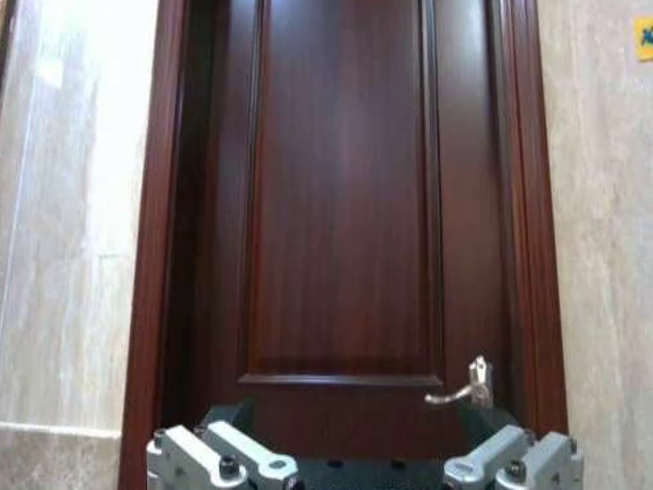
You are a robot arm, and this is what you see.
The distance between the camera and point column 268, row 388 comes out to 931 mm.
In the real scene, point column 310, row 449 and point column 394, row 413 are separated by 186 mm, point to point.
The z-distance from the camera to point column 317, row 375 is 908 mm.
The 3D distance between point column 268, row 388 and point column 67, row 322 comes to 485 mm.
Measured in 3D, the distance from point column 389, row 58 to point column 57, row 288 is 880 mm.
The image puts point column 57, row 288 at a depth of 1019 mm.
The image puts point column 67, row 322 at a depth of 991 mm.
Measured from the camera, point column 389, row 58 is 999 mm away.
